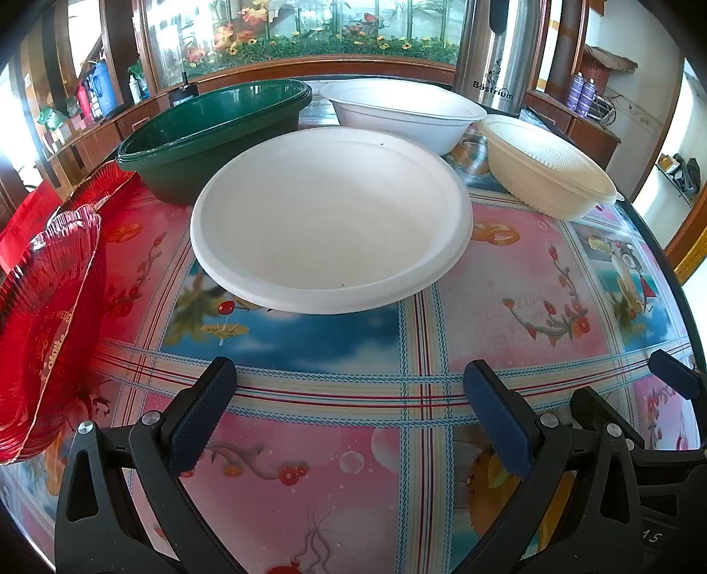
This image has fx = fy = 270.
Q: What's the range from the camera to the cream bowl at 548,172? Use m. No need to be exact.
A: 0.13 m.
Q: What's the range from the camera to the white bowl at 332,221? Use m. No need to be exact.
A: 0.15 m.
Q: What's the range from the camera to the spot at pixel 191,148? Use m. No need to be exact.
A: 0.12 m.
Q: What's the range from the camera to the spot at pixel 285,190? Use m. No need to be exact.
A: 0.14 m.
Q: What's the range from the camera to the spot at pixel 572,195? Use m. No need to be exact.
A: 0.14 m.
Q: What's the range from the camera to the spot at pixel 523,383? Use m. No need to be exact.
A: 0.11 m.
